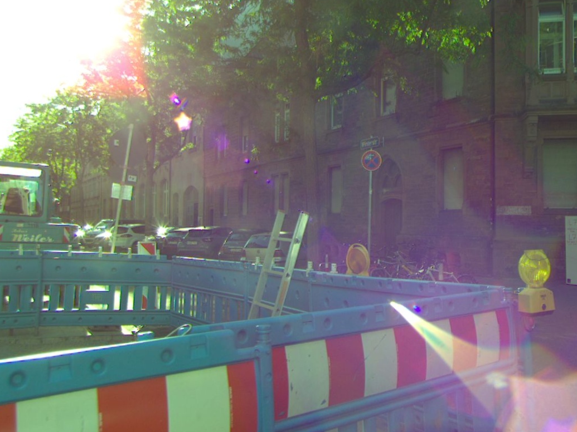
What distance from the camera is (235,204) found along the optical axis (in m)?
32.6

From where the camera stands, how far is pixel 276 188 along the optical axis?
90.8ft

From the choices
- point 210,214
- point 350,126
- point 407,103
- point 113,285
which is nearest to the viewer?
point 113,285

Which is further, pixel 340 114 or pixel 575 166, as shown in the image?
pixel 340 114

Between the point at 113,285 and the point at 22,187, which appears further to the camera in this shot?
the point at 22,187

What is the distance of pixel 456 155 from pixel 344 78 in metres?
6.13

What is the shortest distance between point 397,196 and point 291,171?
22.7ft

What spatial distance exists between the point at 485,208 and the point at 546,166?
205cm

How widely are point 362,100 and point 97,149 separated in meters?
34.7

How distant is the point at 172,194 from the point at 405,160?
27.2 m

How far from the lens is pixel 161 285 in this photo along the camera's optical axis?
26.6ft

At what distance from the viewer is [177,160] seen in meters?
42.0

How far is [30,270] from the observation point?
729 cm

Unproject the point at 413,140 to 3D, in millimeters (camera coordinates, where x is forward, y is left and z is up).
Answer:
(19362, -4435, 2573)

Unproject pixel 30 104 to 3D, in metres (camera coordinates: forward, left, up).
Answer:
(46.42, 21.86, 9.10)

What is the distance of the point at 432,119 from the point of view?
1851cm

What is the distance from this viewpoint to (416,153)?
19.2 metres

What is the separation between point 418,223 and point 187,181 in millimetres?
24235

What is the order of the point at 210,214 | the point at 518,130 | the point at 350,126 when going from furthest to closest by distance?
the point at 210,214
the point at 350,126
the point at 518,130

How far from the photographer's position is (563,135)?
15863mm

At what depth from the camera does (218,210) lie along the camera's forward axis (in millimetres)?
34942

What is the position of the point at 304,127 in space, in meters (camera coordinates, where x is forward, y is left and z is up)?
(15.23, -0.46, 2.39)

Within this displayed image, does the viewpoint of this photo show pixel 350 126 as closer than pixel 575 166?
No
